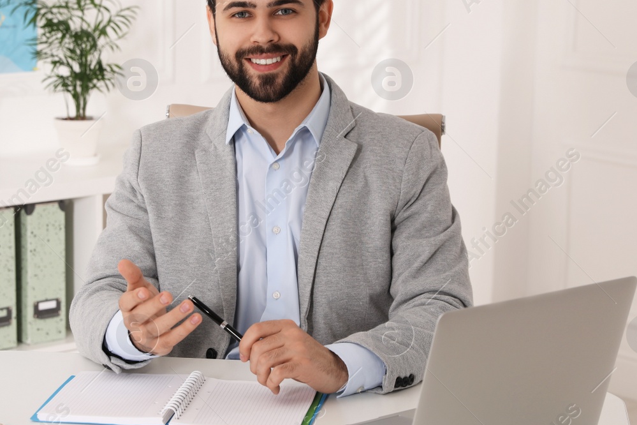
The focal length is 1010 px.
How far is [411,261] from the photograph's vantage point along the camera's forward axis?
177cm

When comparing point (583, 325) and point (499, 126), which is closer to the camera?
point (583, 325)

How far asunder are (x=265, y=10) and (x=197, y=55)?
171 cm

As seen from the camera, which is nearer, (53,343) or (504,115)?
(53,343)

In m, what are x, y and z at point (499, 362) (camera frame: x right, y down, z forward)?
(0.20, 0.17, 1.13)

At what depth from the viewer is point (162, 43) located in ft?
11.1

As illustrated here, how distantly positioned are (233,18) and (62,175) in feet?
4.05

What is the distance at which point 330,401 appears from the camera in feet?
4.74

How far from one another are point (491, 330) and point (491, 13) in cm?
298

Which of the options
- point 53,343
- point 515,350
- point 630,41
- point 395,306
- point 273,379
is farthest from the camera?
point 630,41

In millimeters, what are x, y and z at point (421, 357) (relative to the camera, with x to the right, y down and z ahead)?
(157, 221, 1553)

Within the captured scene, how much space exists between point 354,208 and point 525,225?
2.29 metres

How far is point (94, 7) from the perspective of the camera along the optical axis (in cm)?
308

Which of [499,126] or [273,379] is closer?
[273,379]

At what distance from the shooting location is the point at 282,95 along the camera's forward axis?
5.99 ft

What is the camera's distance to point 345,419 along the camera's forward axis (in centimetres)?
139

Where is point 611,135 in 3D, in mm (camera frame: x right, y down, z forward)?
(1041, -274, 3664)

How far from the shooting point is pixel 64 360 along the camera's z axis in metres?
1.58

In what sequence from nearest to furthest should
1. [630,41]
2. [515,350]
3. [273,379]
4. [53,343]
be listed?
1. [515,350]
2. [273,379]
3. [53,343]
4. [630,41]

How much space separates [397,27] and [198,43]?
0.96 m

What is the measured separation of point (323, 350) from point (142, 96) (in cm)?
213

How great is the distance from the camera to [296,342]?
1.40 meters

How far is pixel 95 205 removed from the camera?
2.89m
